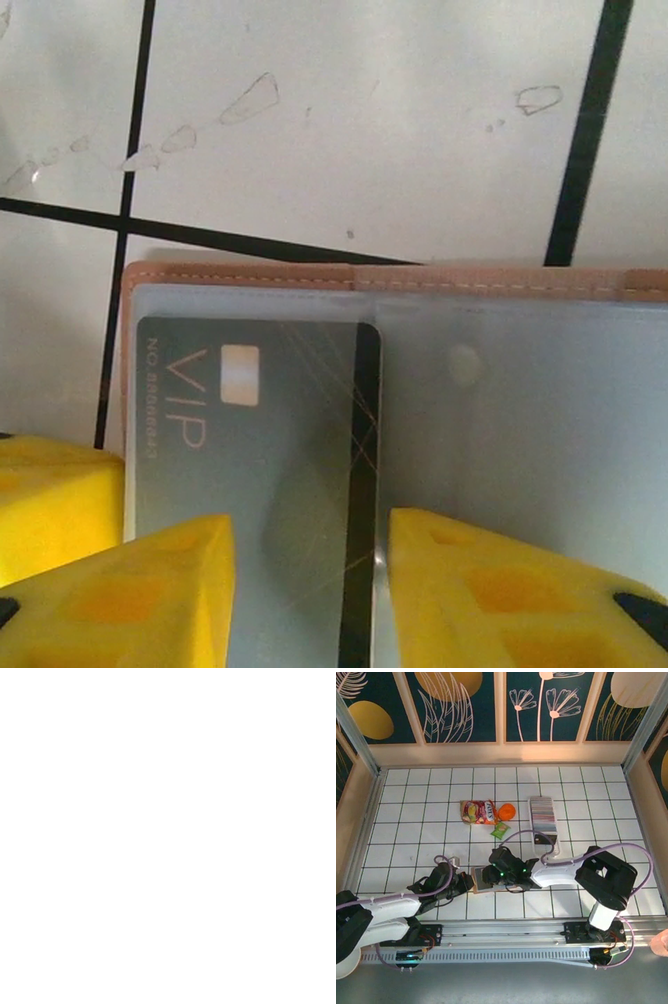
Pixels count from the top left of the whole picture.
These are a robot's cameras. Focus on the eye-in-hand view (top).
To line up with the dark grey plastic credit card at <250, 461>, the gripper must shift left.
For the fingertips to be even with the dark grey plastic credit card at <250, 461>, the arm must advance 1.4 cm.
The up/down offset of the dark grey plastic credit card at <250, 461> from the tool axis, in the gripper's own frame, is 0.6 cm up.
